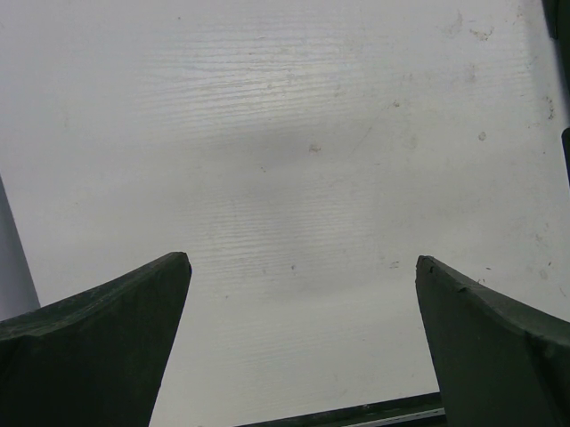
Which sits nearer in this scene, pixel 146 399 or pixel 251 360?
pixel 146 399

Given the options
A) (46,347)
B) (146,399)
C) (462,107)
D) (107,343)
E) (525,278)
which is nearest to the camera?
(46,347)

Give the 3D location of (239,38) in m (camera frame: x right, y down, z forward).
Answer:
(-0.032, -0.124, 0.277)

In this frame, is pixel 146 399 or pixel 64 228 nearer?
pixel 146 399

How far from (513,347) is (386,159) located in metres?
0.242

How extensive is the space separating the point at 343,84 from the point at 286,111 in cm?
4.7

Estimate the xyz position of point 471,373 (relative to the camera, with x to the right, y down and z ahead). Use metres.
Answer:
(0.047, 0.040, 0.092)

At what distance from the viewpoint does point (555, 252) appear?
0.327m

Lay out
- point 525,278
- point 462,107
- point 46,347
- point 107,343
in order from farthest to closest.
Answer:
point 525,278 > point 462,107 > point 107,343 > point 46,347

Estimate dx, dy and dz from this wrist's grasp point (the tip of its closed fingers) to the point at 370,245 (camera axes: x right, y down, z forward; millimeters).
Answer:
(65, 8, 169)

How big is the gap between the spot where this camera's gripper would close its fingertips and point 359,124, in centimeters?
17.7

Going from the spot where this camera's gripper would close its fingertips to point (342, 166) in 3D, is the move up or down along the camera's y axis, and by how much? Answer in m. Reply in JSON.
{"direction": "up", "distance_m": 0.055}

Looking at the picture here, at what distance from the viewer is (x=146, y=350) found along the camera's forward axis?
0.115 metres

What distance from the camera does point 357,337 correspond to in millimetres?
339

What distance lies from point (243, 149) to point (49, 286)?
18.7cm

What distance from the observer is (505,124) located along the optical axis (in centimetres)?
29.9

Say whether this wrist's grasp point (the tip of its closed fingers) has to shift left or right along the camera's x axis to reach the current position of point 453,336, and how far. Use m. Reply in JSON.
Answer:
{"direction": "right", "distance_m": 0.041}

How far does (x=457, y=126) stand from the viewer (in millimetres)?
297

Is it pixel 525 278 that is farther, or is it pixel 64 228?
pixel 525 278

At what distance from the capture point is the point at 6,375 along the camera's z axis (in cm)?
6.5

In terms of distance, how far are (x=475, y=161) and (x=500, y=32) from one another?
0.325 ft

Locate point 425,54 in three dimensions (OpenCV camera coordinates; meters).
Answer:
(0.106, -0.120, 0.283)

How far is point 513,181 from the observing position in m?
0.310

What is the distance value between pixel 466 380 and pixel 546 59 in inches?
11.81

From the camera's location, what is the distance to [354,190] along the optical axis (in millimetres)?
306

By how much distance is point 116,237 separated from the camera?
30.7 centimetres

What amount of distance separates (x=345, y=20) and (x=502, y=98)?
5.49 inches
